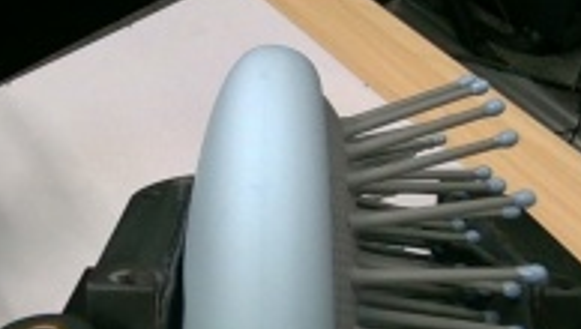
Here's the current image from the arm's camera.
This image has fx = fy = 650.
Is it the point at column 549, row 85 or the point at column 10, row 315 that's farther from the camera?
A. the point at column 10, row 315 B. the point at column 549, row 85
B.
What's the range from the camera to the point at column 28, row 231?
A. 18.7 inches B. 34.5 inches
A.
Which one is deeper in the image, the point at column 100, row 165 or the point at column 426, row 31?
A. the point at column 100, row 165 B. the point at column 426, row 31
B.
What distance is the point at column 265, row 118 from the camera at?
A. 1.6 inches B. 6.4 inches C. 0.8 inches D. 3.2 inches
D.
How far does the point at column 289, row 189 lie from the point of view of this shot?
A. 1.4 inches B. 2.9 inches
B.
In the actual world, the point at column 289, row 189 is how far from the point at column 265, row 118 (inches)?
0.4 inches
